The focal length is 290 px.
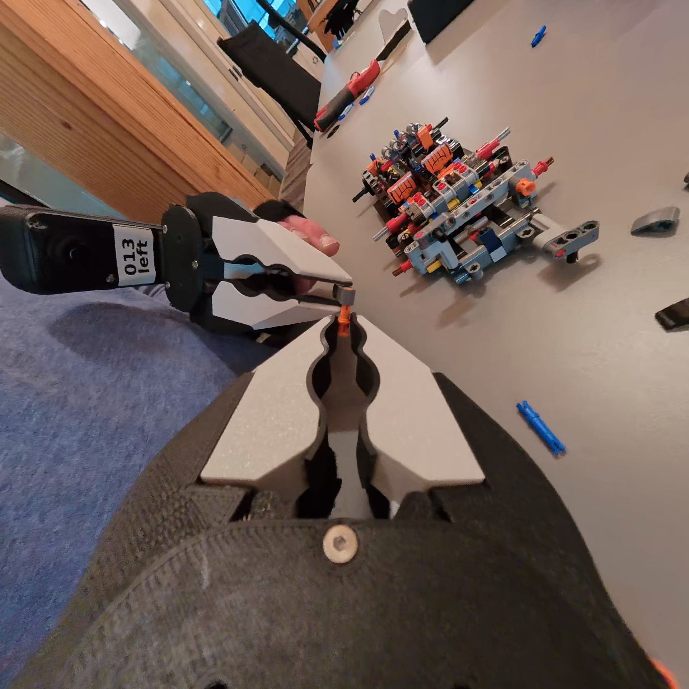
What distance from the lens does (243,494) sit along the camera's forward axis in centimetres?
6.1

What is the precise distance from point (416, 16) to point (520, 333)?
0.579m

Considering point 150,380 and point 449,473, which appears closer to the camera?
point 449,473

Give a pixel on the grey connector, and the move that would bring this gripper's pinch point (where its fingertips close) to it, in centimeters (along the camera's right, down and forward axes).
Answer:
(346, 295), offset (0.0, -0.9, -1.0)

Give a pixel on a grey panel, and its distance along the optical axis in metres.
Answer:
(654, 220), 0.131 metres

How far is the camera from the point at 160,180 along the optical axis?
49.8cm

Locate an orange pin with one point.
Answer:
(343, 323)

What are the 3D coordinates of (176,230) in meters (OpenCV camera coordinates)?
(-0.115, -0.078, 0.199)

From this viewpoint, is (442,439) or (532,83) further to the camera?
(532,83)

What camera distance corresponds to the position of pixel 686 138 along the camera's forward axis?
5.74 inches

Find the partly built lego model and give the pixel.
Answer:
(466, 201)

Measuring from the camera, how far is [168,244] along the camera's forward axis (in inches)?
8.17

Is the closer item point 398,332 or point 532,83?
point 398,332

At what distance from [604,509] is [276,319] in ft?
0.546

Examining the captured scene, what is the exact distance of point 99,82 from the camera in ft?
1.354

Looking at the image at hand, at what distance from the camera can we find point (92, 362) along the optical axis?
0.162 meters

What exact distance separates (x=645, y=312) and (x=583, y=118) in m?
0.157

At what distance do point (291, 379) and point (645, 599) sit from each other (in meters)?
0.131

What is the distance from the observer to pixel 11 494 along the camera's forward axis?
12.4 centimetres

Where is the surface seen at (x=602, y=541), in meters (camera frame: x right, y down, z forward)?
(0.091, 0.069, 0.102)

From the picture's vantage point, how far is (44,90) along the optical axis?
403mm
